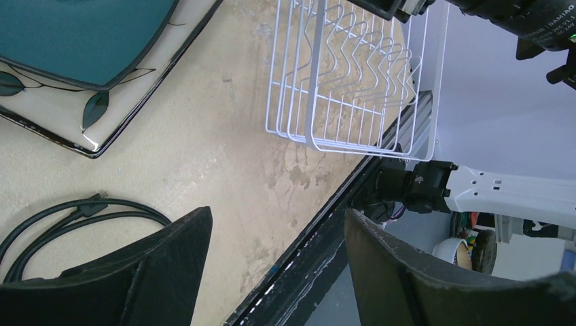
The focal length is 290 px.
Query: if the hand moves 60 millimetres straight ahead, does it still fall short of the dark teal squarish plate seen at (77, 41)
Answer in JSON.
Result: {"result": true}
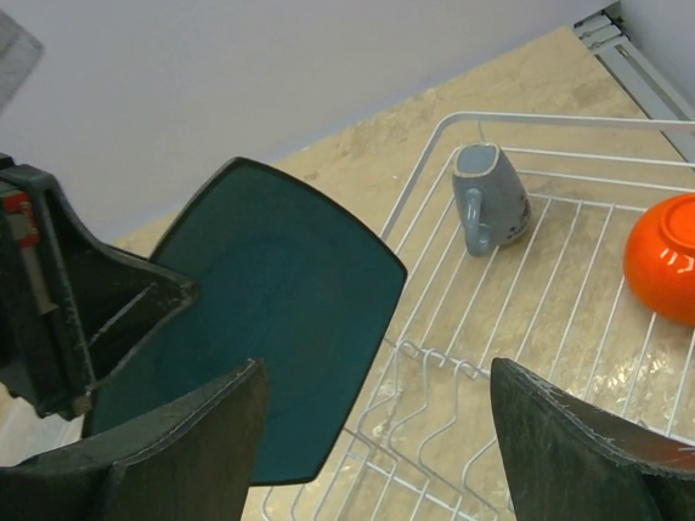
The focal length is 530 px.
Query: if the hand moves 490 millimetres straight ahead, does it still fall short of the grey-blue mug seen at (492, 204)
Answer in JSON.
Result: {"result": false}
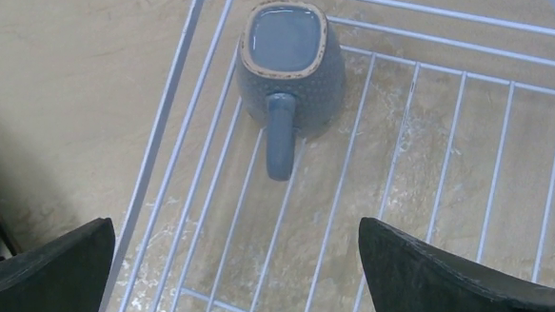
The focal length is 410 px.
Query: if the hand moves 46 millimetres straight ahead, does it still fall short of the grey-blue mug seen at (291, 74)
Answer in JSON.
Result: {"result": true}
